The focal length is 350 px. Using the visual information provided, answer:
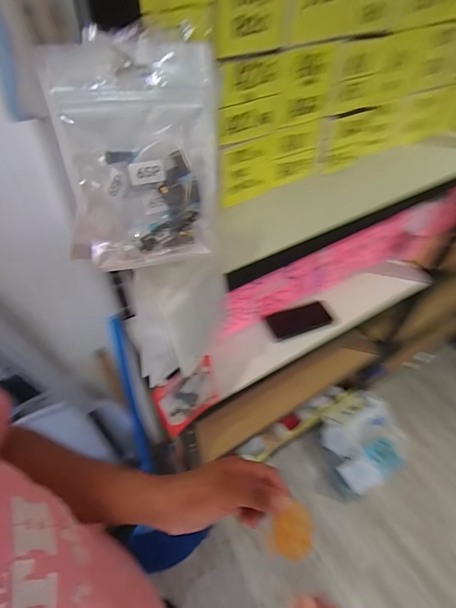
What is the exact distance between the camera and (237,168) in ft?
1.611

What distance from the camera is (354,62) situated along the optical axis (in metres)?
0.481

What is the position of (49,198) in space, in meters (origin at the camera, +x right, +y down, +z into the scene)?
(-0.272, -0.160, 0.525)

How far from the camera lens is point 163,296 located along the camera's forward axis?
347 millimetres

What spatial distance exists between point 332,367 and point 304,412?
12.80 inches

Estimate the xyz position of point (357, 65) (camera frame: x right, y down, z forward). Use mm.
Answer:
(184, -338, 489)

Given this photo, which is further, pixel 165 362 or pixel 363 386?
pixel 363 386

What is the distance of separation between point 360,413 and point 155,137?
4.249ft

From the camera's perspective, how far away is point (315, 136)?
546mm

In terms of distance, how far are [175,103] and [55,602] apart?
32.8 cm

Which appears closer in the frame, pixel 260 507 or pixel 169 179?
pixel 169 179

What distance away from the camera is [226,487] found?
364 millimetres

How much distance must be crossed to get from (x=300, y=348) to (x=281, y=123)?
0.461 meters

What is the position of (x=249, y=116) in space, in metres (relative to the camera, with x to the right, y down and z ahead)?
(0.028, -0.246, 0.452)

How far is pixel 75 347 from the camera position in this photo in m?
0.924

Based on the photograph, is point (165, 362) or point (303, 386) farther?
point (303, 386)

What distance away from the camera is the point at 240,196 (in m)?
0.533

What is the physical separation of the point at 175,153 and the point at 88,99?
6.2 cm

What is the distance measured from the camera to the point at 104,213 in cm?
25.7

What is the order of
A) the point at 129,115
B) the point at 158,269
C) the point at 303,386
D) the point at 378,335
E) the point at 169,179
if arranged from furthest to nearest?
the point at 378,335, the point at 303,386, the point at 158,269, the point at 169,179, the point at 129,115

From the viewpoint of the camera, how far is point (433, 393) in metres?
1.690

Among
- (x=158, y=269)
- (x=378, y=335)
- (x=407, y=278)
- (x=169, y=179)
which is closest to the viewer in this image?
(x=169, y=179)

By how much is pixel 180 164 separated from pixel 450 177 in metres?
0.546
